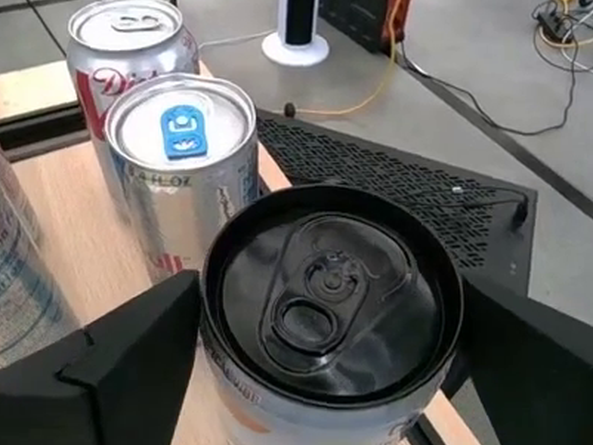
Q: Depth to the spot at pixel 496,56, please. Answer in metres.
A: I'd say 2.390 m.
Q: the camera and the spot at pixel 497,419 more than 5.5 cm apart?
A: Yep.
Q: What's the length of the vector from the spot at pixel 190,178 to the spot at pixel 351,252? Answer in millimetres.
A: Around 74 mm, point to point.
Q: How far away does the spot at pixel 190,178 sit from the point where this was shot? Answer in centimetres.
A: 15.8 cm, roughly.
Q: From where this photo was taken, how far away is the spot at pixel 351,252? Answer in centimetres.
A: I'd say 10.5 cm.
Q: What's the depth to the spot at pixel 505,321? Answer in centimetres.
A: It's 8.8 cm away.
